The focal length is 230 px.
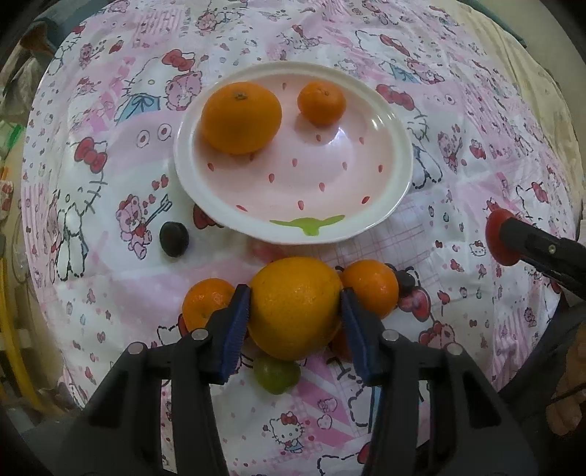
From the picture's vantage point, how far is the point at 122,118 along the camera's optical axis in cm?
15.6

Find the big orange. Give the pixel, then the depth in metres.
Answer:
(295, 307), 0.105 metres

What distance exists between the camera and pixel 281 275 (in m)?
0.114

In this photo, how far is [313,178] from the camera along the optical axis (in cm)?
18.0

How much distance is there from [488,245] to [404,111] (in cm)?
16.9

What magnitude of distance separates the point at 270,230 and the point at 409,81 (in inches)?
10.71

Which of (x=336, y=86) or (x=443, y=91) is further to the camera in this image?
(x=443, y=91)

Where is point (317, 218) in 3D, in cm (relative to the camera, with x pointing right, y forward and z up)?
(1.6, 15.9, 1.2)

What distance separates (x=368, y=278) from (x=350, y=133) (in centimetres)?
13.9

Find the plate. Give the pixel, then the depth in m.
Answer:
(399, 147), 0.174 m

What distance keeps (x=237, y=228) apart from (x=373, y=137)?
15.3 cm

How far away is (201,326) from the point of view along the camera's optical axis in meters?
0.117

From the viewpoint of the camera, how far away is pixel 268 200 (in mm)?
168

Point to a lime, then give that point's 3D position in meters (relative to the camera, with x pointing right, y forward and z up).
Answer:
[276, 374], at (-0.011, 0.121, -0.086)

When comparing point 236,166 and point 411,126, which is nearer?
point 236,166

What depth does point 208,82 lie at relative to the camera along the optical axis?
0.185 metres

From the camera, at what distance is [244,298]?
0.340ft

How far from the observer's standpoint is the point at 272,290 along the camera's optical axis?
11.0cm

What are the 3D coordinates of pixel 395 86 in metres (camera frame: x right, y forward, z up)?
(0.121, 0.209, 0.178)

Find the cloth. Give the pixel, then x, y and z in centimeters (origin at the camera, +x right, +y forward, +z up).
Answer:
(110,293), at (-13.9, 12.4, -4.4)
